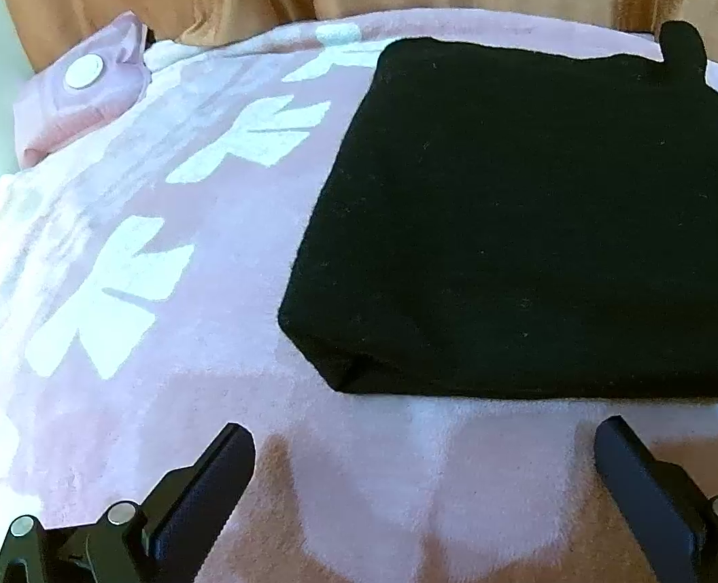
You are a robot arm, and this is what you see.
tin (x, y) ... Tin not visible
